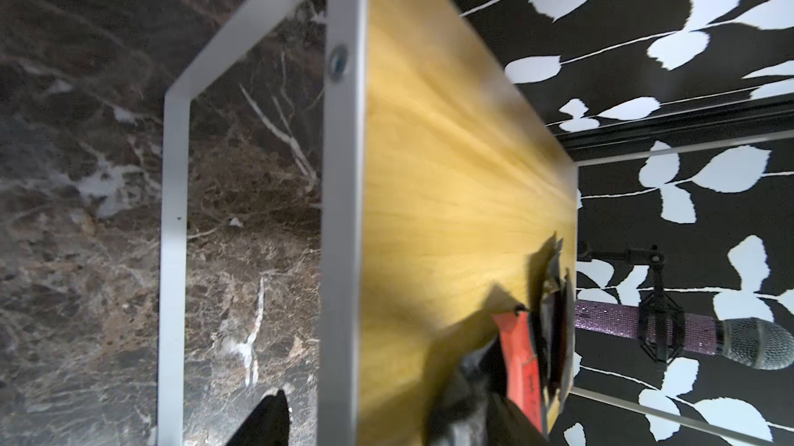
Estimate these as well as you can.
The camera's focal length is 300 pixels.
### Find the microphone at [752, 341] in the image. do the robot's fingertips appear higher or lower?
lower

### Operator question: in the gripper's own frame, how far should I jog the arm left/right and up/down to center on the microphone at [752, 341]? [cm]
right: 36.9, down: 14.0

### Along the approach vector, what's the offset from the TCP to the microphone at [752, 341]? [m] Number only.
0.172

